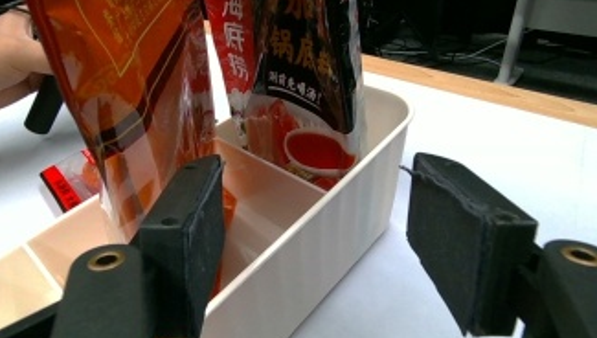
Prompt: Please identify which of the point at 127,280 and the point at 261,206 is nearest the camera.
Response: The point at 127,280

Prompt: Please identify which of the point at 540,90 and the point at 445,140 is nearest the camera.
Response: The point at 445,140

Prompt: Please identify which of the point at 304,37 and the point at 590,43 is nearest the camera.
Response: The point at 304,37

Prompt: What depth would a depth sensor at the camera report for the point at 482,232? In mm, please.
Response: ~73 mm

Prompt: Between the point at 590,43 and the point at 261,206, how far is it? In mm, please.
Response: ~2018 mm

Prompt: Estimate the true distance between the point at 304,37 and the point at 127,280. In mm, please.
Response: ~155 mm

